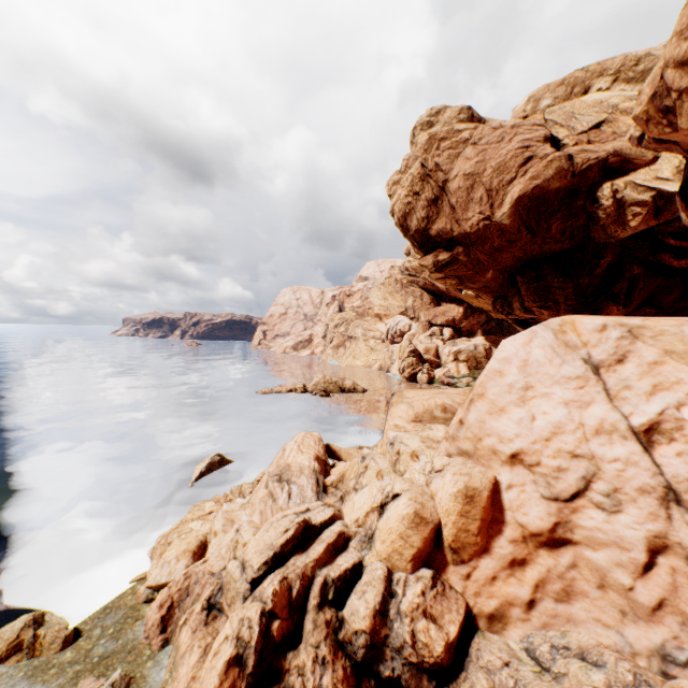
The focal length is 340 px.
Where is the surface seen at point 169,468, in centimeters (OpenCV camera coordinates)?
(-1243, 884, 2448)

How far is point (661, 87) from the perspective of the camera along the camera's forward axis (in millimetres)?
9031

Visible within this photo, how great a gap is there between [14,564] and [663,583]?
73.1ft

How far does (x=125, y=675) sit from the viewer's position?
356 inches

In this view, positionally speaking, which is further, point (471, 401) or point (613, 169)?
point (613, 169)

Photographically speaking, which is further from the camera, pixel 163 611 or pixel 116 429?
pixel 116 429

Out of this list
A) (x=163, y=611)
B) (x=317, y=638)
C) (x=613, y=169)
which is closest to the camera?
(x=317, y=638)

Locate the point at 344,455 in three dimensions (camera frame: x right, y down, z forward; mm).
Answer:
(23, 4725, 14609)

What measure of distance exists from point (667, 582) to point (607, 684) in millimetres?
3134

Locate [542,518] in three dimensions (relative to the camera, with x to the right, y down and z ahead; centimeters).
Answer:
(481, 424, 834)

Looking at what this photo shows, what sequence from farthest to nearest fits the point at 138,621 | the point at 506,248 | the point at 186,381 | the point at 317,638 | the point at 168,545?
the point at 186,381
the point at 506,248
the point at 168,545
the point at 138,621
the point at 317,638

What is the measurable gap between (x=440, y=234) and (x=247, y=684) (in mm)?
38566

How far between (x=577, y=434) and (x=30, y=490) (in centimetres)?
2820

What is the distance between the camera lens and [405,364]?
66.3 metres

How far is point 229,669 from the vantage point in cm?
712

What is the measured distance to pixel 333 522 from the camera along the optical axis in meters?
9.96

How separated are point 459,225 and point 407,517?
33524 millimetres

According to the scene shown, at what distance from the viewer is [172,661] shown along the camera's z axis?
9008mm

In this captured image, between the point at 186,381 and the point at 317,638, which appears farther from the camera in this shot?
the point at 186,381

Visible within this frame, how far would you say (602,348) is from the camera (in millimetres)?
8523

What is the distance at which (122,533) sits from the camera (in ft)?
55.2

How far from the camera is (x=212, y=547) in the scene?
11.9 metres

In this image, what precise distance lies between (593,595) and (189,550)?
12.0 meters
